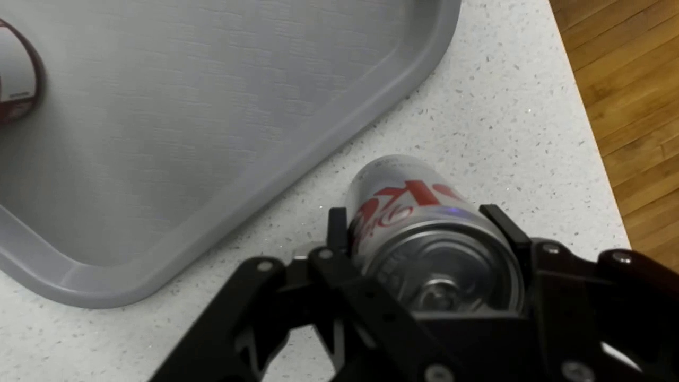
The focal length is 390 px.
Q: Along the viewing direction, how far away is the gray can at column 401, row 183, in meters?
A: 0.163 m
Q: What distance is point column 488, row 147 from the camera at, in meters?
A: 0.242 m
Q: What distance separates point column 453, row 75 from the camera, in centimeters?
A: 22.6 cm
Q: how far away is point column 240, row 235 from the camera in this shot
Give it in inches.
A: 9.8 in
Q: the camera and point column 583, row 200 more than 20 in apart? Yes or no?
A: No
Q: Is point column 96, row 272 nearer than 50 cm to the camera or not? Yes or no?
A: Yes
